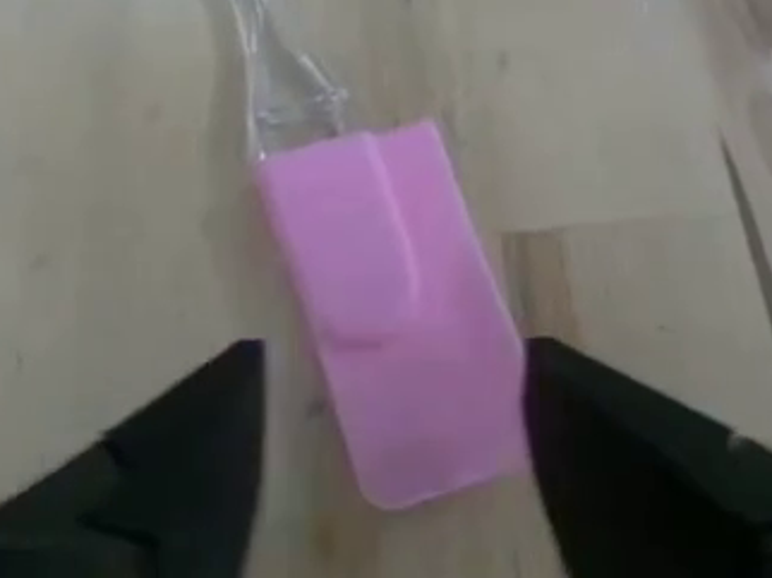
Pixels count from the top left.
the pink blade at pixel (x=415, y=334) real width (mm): 31
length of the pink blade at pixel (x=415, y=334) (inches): 2.4
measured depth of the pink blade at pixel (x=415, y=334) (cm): 12.8
